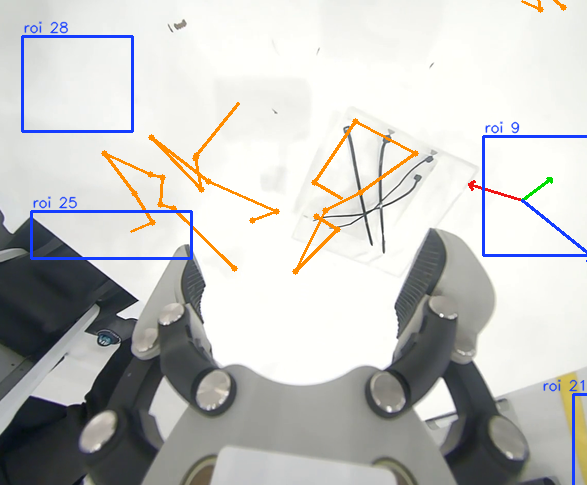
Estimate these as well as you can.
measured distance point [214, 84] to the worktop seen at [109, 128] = 9.0 centimetres.
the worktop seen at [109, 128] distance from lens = 17.8 centimetres.
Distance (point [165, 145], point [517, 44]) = 25.8 centimetres.
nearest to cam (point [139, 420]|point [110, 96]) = Point [139, 420].
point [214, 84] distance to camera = 15.9 centimetres.
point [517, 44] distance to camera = 13.4 centimetres.
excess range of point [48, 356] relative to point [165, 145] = 25.3 centimetres.
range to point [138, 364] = 8.4 centimetres.
